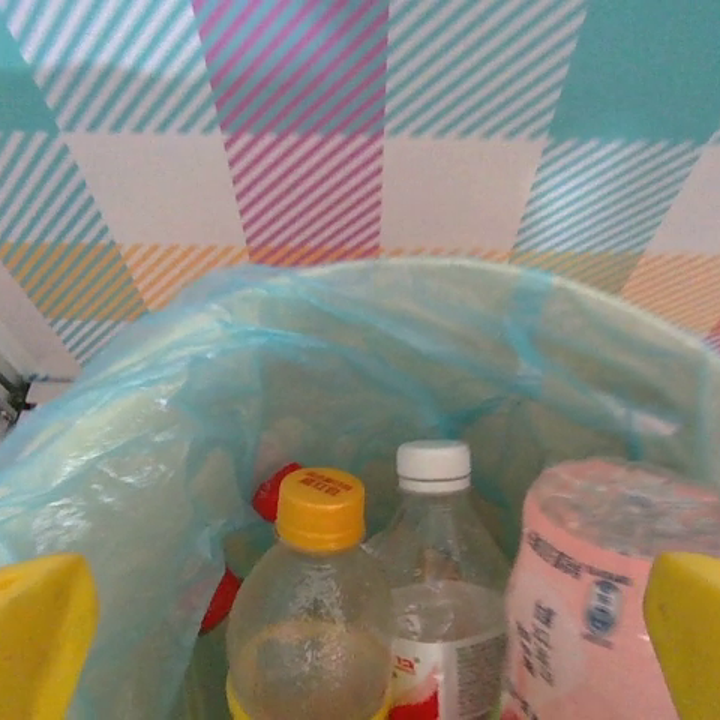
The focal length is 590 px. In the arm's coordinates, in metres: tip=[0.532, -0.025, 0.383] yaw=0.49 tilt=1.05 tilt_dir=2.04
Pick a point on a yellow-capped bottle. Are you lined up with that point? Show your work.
Yellow-capped bottle: pixel (315, 602)
Going straight down, the gripper lands at: (358, 676)
Offset right in the picture ≈ -0.015 m
Offset up in the picture ≈ 0.021 m
Picture right, in the arm's axes = (cos(yaw), sin(yaw)) = (cos(0.49), sin(0.49)) = (0.882, 0.471)
Picture up, in the arm's axes = (-sin(yaw), cos(yaw)) = (-0.471, 0.882)
Move = offset right × picture right + offset up × picture up = -0.015 × (0.882, 0.471) + 0.021 × (-0.471, 0.882) = (-0.023, 0.011) m
New position = tip + move = (0.532, -0.025) + (-0.023, 0.011) = (0.509, -0.014) m
Distance to move = √((-0.023)² + 0.011²) = 0.025 m
Lined up (within 0.02 m)? 0.025 ≥ 0.02, so no
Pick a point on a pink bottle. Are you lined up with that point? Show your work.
Pink bottle: pixel (606, 587)
Going straight down, the gripper lands at: (358, 676)
Offset right in the picture ≈ 0.061 m
Offset up in the picture ≈ 0.012 m
Picture right, in the arm's axes = (cos(yaw), sin(yaw)) = (cos(0.49), sin(0.49)) = (0.882, 0.471)
Picture up, in the arm's axes = (-sin(yaw), cos(yaw)) = (-0.471, 0.882)
Move = offset right × picture right + offset up × picture up = 0.061 × (0.882, 0.471) + 0.012 × (-0.471, 0.882) = (0.048, 0.039) m
New position = tip + move = (0.532, -0.025) + (0.048, 0.039) = (0.580, 0.014) m
Distance to move = √(0.048² + 0.039²) = 0.062 m
Lined up (within 0.02 m)? 0.062 ≥ 0.02, so no
